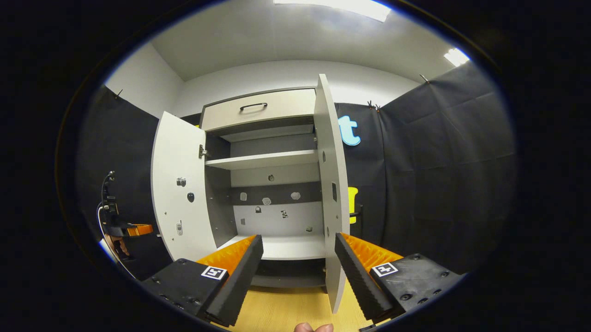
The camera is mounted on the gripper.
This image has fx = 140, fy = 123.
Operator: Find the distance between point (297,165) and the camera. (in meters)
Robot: roughly 0.639 m
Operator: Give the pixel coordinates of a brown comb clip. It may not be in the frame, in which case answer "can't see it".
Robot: can't see it
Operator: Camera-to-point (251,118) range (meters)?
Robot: roughly 0.431 m
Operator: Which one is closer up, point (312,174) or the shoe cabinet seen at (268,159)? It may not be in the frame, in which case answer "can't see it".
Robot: the shoe cabinet seen at (268,159)
